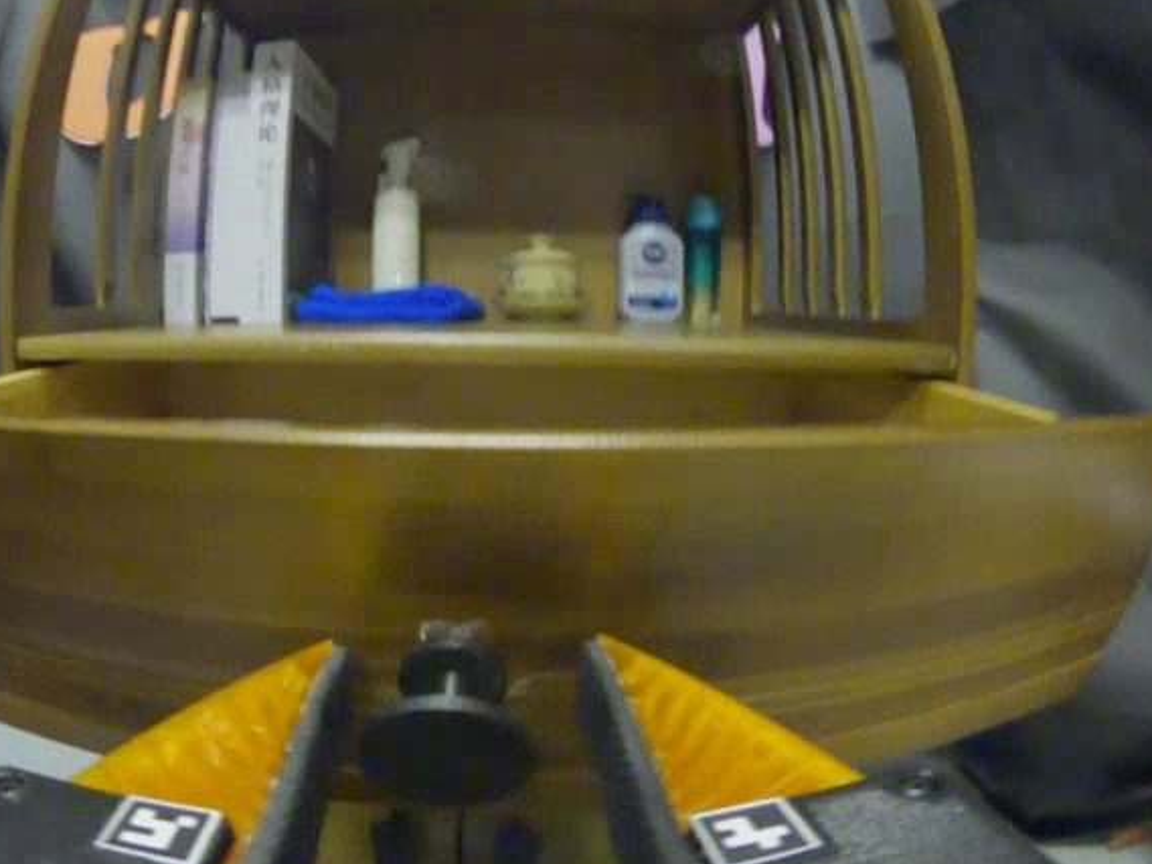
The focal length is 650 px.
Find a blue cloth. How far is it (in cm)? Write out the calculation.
Pixel: (403, 306)
Opposite edges: (300, 303), (480, 306)
Apparent span = √((480 - 300)² + (306 - 303)²) = 180 px
Real span ≈ 14.5 cm
Depth = focal length × real span / apparent span = 650 × 14.5 / 180 = 52.4 cm
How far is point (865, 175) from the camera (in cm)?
36.7
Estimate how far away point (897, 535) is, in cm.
14.0
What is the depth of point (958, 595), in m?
0.14
